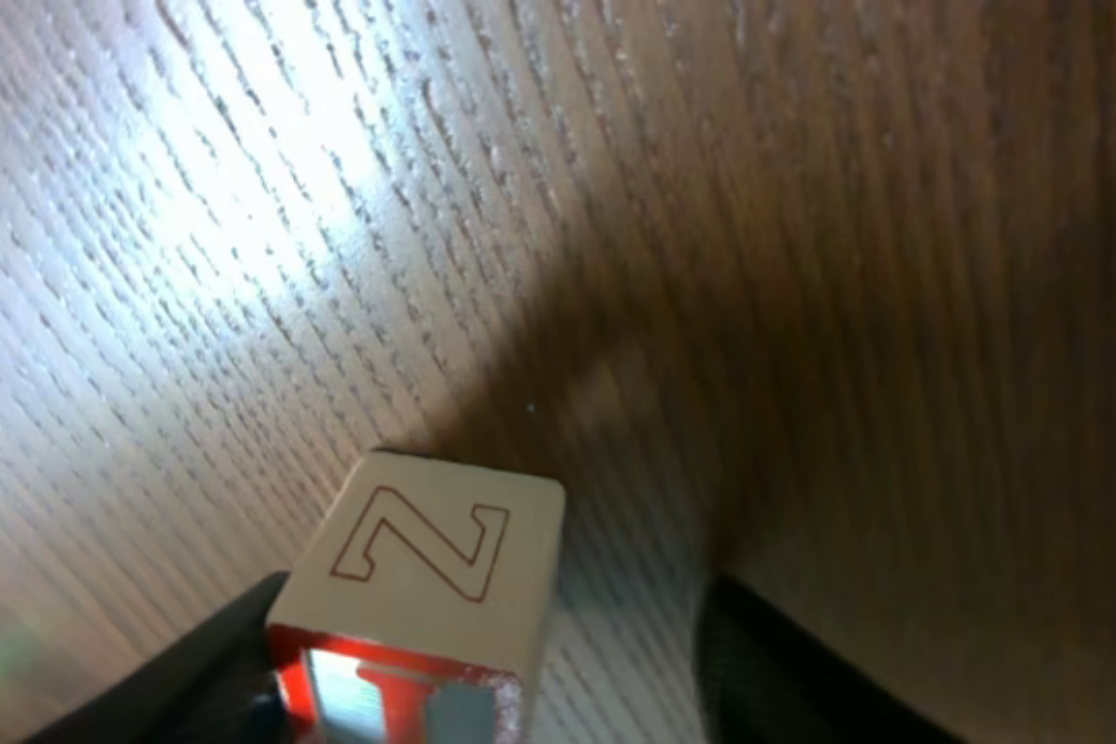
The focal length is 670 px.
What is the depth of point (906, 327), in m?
0.072
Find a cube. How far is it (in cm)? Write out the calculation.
Location: (406, 618)
Endpoints: (286, 589), (544, 625)
Span in the image = √((544 - 286)² + (625 - 589)²) = 260 px
Physical span ≈ 2.9 cm
Distance = focal length · physical span / span in the image = 670 · 2.9 / 260 = 7.5 cm
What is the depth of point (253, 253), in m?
0.085
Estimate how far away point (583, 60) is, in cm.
6.4
